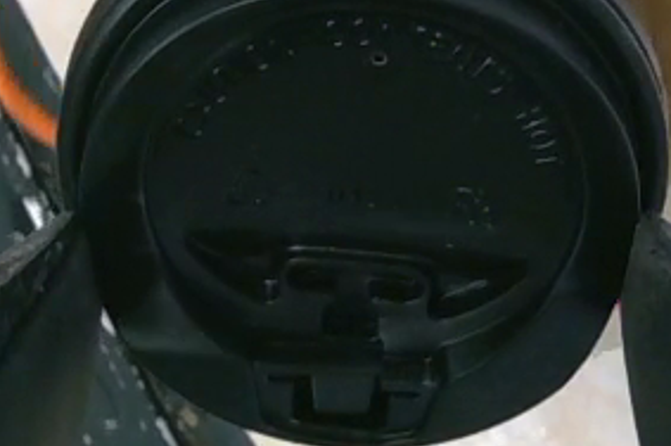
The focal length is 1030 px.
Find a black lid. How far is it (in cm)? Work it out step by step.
Location: (361, 145)
Edge pixels: (60, 163), (665, 163)
Apparent size = 665 - 60 = 605 px
Actual size: about 8.1 cm
Distance = focal length * actual size / apparent size = 1030 * 8.1 / 605 = 13.8 cm
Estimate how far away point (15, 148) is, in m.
0.525
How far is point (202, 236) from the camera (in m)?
0.140
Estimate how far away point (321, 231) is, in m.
0.141
